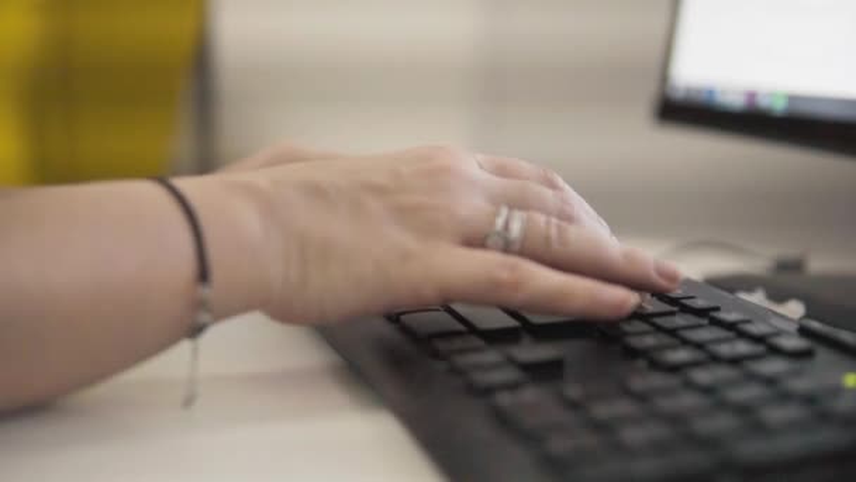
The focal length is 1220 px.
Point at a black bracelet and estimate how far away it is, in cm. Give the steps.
Pixel: (203, 288)
Edges: (169, 181), (194, 400)
Apparent size = √((194 − 169)² + (400 − 181)²) = 220 px
True size ≈ 8.3 cm
Distance = focal length × true size / apparent size = 1220 × 8.3 / 220 = 46.0 cm
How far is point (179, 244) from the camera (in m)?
0.452
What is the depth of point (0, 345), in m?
0.432
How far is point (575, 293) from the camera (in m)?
0.484
